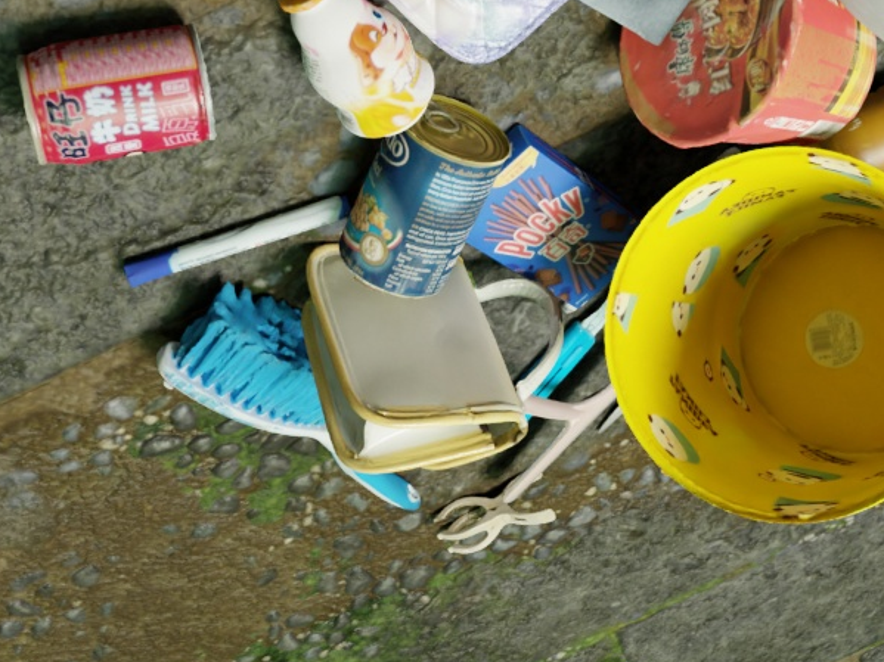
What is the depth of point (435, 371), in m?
0.864
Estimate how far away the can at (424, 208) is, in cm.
85.3
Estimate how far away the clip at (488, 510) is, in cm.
114.9
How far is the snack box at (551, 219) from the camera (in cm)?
94.8
